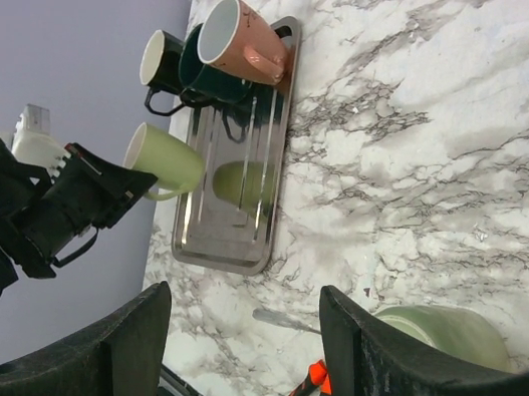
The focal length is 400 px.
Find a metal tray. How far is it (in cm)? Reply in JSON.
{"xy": [225, 221], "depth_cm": 58.9}
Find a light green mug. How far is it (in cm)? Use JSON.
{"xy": [156, 152], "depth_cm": 53.3}
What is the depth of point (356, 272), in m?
0.40
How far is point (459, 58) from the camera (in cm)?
34.4
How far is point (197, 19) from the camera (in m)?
0.75
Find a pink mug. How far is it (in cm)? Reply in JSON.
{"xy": [238, 44], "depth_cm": 45.4}
